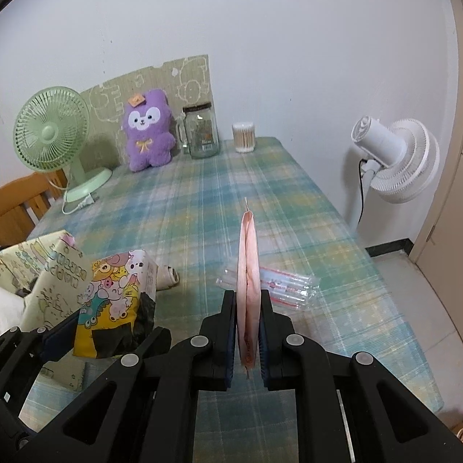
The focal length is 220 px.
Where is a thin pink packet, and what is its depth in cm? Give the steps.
Pixel: (247, 270)
Edges: (236, 284), (260, 284)
Size in the image = 260 - 236 = 24 px
True size ≈ 1.1 cm
Distance from the camera = focal length · true size / size in the image = 220 · 1.1 / 24 = 10.1 cm
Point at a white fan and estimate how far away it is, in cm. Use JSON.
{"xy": [403, 165], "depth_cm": 48.8}
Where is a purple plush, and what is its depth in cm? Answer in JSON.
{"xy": [147, 122], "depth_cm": 47.3}
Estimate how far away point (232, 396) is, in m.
0.16
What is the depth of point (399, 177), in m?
0.50
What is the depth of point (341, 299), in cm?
21.6
